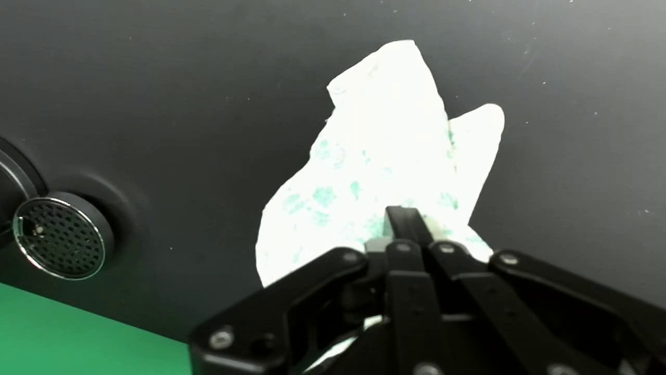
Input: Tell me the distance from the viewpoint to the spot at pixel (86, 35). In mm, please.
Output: 314 millimetres
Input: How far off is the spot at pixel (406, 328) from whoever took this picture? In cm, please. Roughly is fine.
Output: 8 centimetres
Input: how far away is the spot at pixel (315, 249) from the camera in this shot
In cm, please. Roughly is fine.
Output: 18 centimetres
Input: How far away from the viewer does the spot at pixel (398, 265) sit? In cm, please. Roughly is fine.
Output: 12 centimetres
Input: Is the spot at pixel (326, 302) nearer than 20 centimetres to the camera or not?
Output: Yes
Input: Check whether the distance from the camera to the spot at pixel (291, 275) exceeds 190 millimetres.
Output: No
